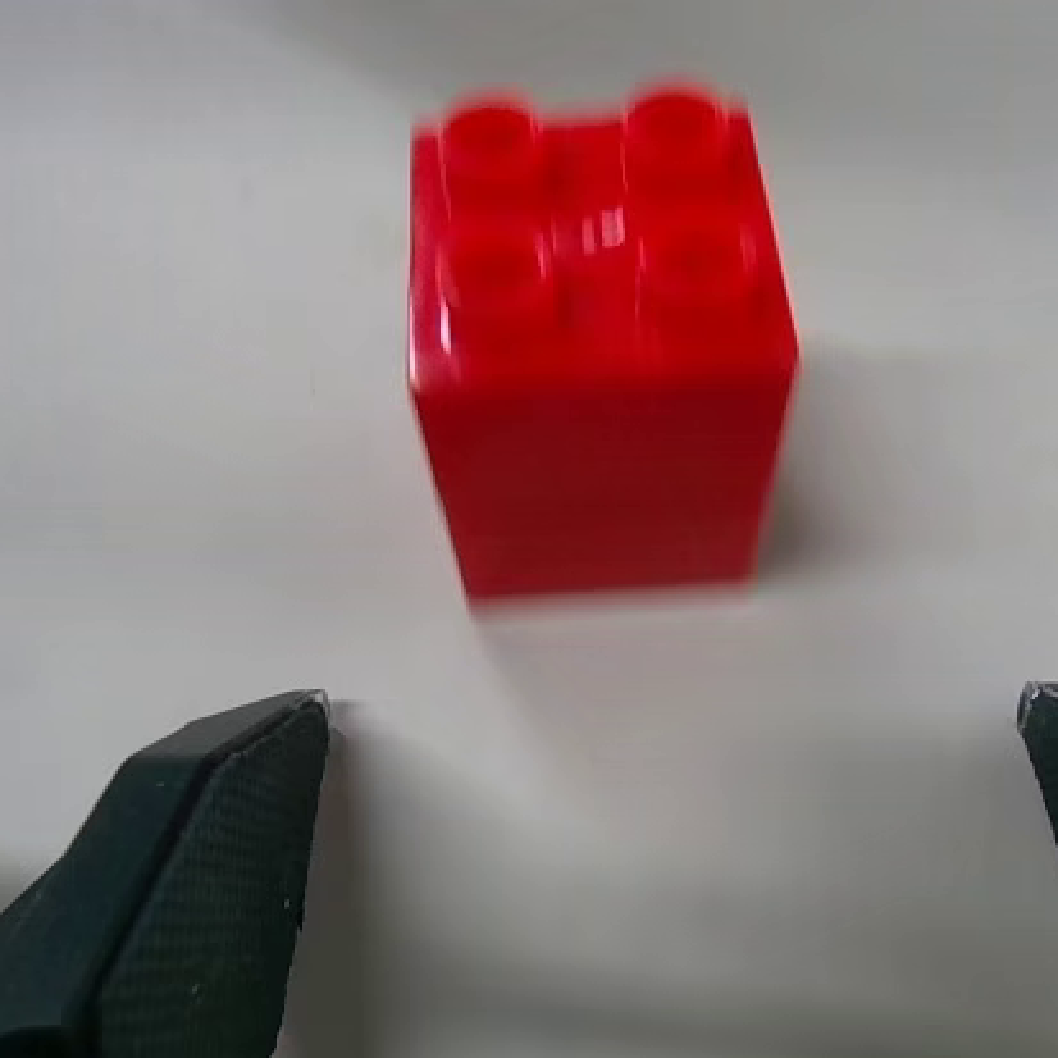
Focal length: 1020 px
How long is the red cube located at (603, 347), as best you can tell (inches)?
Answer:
about 1.8 inches
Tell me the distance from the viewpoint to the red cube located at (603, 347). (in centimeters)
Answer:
about 8.1 centimeters
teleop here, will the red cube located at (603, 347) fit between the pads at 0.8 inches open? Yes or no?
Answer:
no
